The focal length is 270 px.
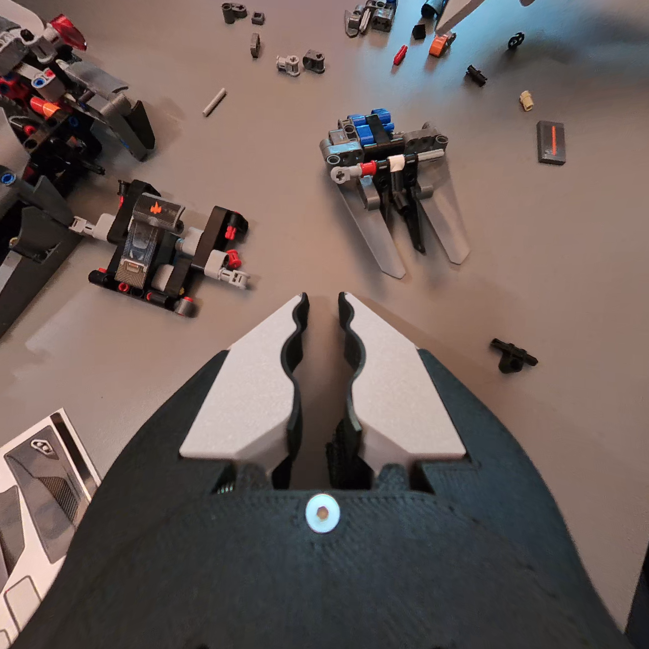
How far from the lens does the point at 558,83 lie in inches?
7.76

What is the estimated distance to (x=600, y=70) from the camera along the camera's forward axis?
201 mm

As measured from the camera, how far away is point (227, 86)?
19.0cm

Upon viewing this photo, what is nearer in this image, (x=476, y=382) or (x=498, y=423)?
(x=498, y=423)

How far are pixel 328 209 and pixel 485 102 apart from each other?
141mm

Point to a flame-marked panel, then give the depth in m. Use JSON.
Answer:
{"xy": [157, 210], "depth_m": 0.139}

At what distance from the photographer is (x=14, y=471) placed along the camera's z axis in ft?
0.428

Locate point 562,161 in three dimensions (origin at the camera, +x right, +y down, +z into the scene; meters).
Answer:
(0.156, -0.106, 0.178)

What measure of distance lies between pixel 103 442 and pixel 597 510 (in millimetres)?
245

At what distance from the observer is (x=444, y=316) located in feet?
0.508

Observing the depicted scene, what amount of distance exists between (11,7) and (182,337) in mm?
281

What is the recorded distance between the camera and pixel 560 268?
0.533 ft

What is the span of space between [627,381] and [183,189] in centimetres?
27.9

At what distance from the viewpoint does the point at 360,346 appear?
0.317 feet

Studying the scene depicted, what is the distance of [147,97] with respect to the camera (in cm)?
18.5

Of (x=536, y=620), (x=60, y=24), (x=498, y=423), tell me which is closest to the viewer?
(x=536, y=620)

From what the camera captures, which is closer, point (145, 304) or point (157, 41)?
point (145, 304)

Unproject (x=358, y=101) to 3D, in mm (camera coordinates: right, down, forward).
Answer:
(24, -155, 189)
